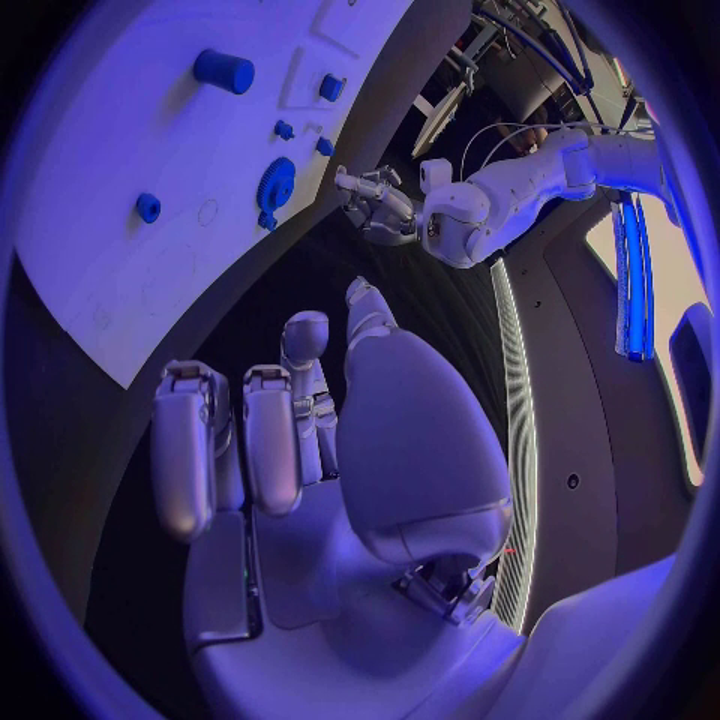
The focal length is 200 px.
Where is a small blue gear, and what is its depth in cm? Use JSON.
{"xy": [276, 186], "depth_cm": 19.3}
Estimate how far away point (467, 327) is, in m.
1.283
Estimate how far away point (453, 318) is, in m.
1.199
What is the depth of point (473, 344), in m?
1.257
